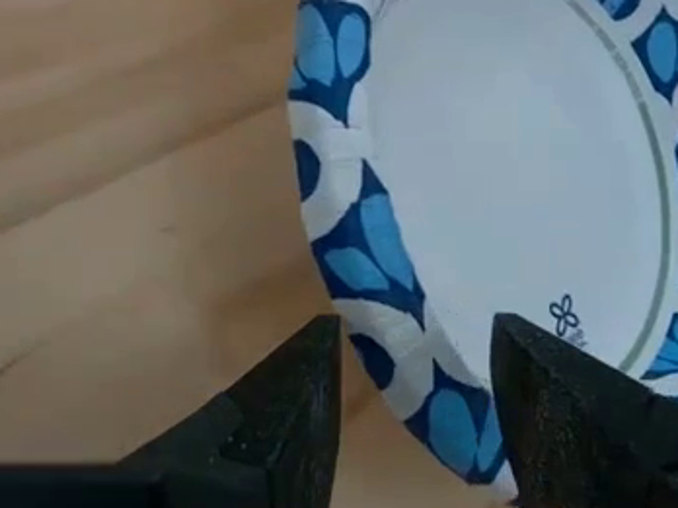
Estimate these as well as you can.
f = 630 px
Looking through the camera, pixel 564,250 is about 18.5 cm away.
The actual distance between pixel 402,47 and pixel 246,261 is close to 6.8 cm.
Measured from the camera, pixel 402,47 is 16.0 cm away.
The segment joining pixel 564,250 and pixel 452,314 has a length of 4.7 cm.
